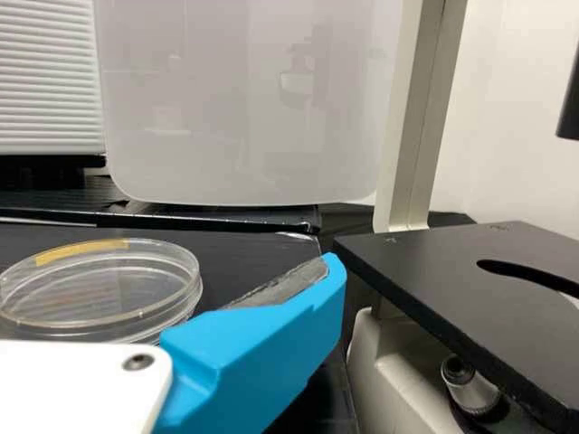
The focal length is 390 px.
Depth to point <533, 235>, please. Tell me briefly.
Point <533, 235> appears at a camera distance of 29.0 centimeters.

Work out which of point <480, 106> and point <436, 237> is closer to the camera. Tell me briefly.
Of point <436, 237> and point <480, 106>, the one nearer the lens is point <436, 237>.

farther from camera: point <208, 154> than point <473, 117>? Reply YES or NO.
NO.

